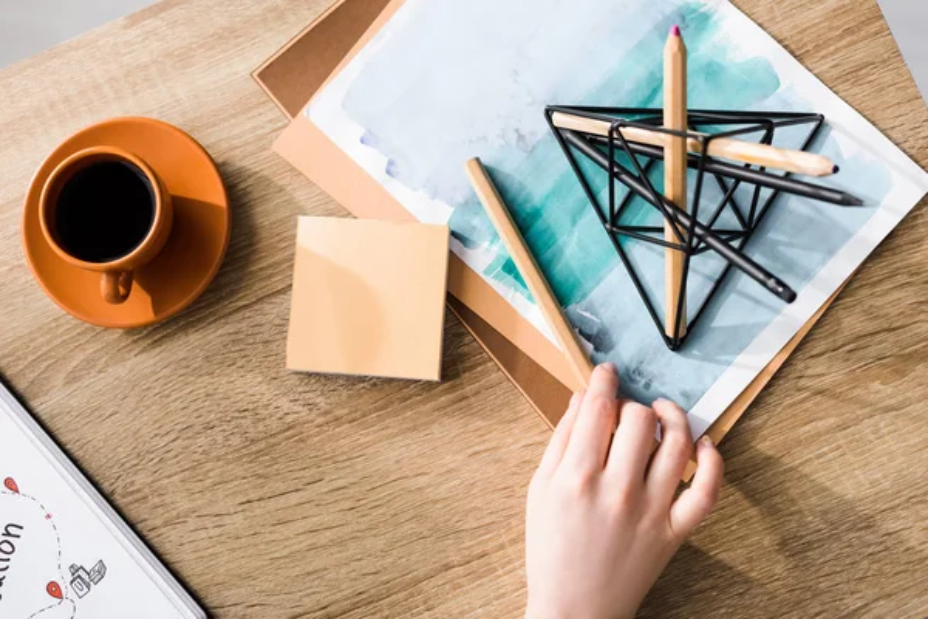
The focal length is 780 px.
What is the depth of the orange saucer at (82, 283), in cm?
53.8
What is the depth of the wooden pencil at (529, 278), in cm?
53.4
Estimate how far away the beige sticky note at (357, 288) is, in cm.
53.3
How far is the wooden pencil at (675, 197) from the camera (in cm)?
47.7
